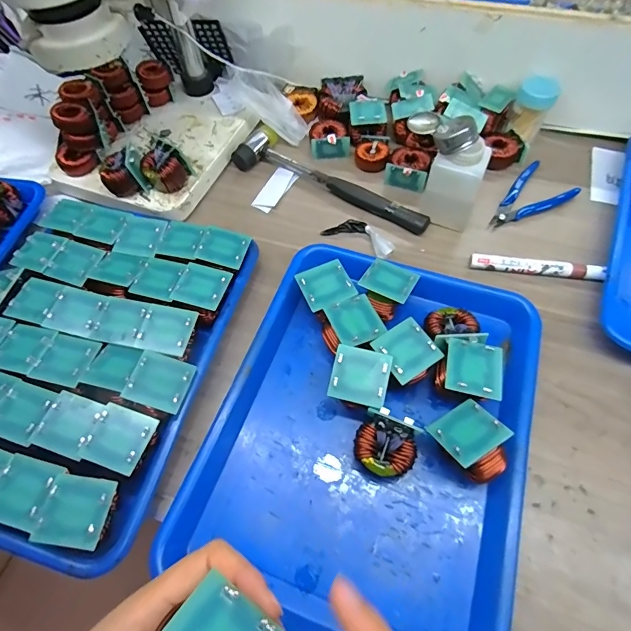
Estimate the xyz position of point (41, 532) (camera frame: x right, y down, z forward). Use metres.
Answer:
(-0.193, 0.153, 0.282)

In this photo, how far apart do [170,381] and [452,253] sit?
0.332 metres

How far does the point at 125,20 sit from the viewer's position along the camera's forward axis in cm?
39.3

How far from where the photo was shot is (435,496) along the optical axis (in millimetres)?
326

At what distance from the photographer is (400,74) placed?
0.552m

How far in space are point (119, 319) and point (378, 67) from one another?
18.97 inches

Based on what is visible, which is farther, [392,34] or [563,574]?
[392,34]

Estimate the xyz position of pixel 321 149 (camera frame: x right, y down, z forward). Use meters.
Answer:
(0.008, -0.223, 0.537)

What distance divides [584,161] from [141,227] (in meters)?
0.557

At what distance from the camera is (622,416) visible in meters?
0.353

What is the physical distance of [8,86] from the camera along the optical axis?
53.5cm

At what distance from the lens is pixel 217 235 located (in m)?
0.412

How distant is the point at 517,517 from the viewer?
0.292 meters

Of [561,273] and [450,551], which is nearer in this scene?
[450,551]

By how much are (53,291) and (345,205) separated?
334 mm

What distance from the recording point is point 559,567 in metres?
0.300

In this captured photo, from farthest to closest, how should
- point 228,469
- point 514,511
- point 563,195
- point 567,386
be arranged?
point 563,195 → point 567,386 → point 228,469 → point 514,511

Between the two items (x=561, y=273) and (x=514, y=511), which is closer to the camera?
(x=514, y=511)

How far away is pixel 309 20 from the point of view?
1.796 feet

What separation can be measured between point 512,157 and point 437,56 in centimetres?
16.7

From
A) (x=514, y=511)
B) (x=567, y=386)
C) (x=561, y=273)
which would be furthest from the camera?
(x=561, y=273)

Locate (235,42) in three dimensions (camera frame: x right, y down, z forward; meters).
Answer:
(-0.118, -0.403, 0.591)

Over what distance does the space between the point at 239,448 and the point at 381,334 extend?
0.521 ft
